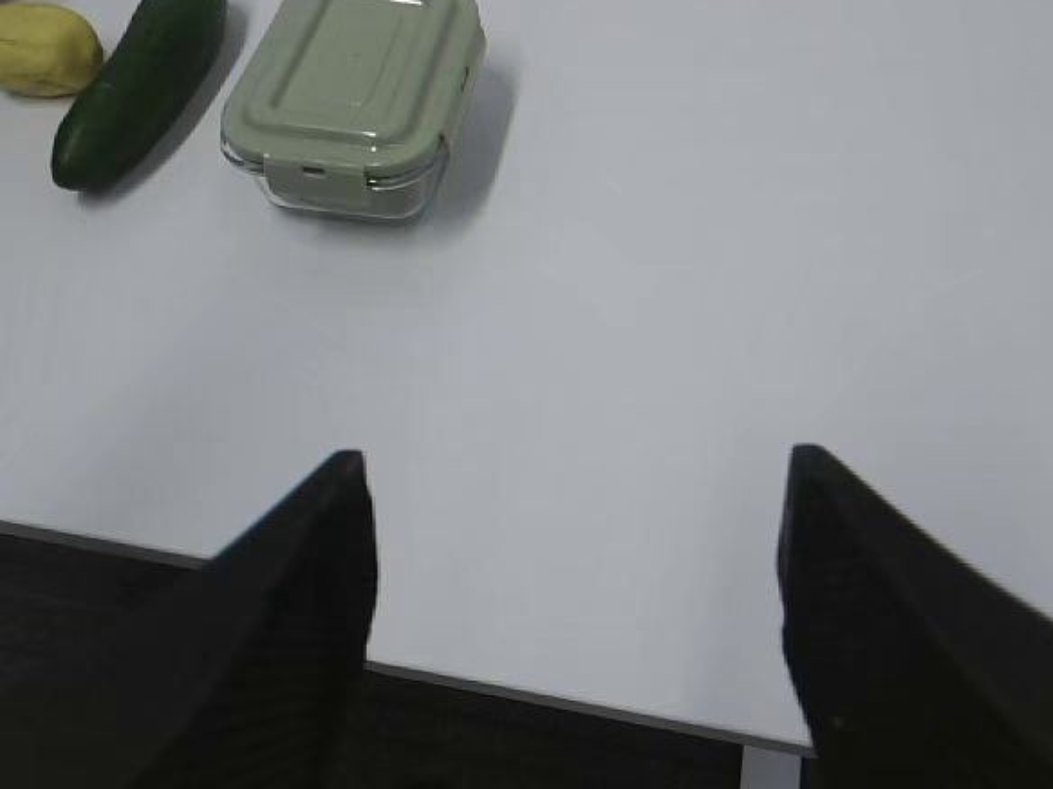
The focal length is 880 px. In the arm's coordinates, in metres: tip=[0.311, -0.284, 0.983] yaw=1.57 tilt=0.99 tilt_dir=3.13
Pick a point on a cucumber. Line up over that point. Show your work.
Cucumber: at (163, 58)
Spot straight below the gripper: (555, 738)
Offset right in the picture: about -0.200 m
Offset up in the picture: about 0.326 m
Picture right, in the arm's axes = (cos(yaw), sin(yaw)) = (cos(1.57), sin(1.57)) = (0.001, 1.000)
Picture up, in the arm's axes = (-sin(yaw), cos(yaw)) = (-1.000, 0.001)
Move = offset right * picture right + offset up * picture up = -0.200 * (0.001, 1.000) + 0.326 * (-1.000, 0.001) = (-0.326, -0.200) m
Target = tip + move = (0.311, -0.284) + (-0.326, -0.200) = (-0.015, -0.484) m
Distance to move = sqrt((-0.326)^2 + (-0.200)^2) = 0.382 m
Lined up to begin with (within 0.02 m)? 0.382 >= 0.02, so no
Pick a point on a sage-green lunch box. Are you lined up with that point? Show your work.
Sage-green lunch box: at (347, 103)
Spot straight below the gripper: (555, 738)
Offset right in the picture: about -0.094 m
Offset up in the picture: about 0.264 m
Picture right, in the arm's axes = (cos(yaw), sin(yaw)) = (cos(1.57), sin(1.57)) = (0.001, 1.000)
Picture up, in the arm's axes = (-sin(yaw), cos(yaw)) = (-1.000, 0.001)
Move = offset right * picture right + offset up * picture up = -0.094 * (0.001, 1.000) + 0.264 * (-1.000, 0.001) = (-0.264, -0.094) m
Target = tip + move = (0.311, -0.284) + (-0.264, -0.094) = (0.047, -0.378) m
Distance to move = sqrt((-0.264)^2 + (-0.094)^2) = 0.280 m
Lined up (within 0.02 m)? 0.280 >= 0.02, so no
